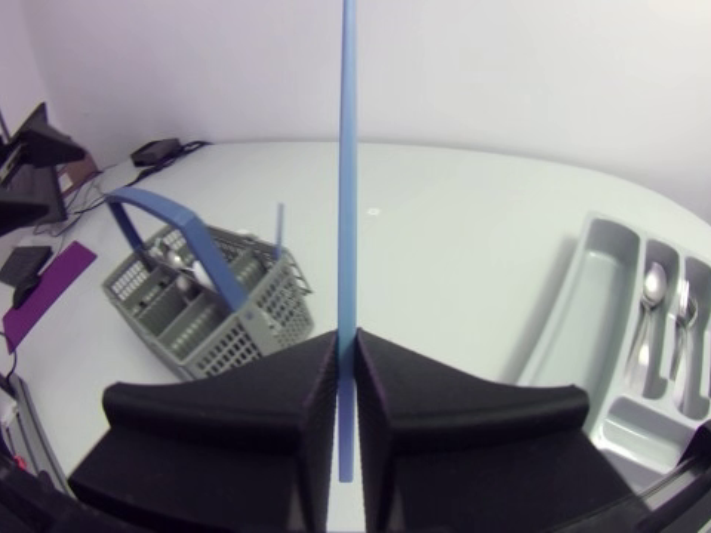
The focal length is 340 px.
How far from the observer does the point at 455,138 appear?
0.67 m

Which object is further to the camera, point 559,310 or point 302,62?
point 302,62

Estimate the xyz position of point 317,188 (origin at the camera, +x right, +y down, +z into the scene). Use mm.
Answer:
(-73, -150, 637)

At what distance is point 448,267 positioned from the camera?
426 millimetres

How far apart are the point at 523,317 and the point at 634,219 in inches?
12.23

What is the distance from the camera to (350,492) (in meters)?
0.25

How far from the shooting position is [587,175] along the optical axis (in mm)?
523

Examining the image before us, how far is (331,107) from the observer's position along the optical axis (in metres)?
0.76

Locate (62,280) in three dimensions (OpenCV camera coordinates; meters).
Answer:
(-0.715, 0.046, 0.594)

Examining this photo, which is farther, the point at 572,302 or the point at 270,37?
the point at 270,37

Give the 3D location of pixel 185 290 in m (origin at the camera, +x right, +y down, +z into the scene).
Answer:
(-0.178, 0.027, 0.322)

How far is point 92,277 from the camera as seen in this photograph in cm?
57.5

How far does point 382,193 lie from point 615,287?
40.9 cm

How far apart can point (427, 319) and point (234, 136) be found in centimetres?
89.1

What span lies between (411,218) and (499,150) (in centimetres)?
30.4

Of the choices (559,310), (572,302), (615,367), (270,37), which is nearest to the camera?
(615,367)

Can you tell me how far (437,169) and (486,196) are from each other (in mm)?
130

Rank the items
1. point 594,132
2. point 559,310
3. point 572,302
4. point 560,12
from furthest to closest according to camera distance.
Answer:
point 594,132 → point 560,12 → point 572,302 → point 559,310

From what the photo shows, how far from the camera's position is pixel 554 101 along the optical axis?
1.668 feet

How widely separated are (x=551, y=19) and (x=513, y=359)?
571 millimetres

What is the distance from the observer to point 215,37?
2.378 ft

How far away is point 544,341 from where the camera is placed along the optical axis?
0.27 meters
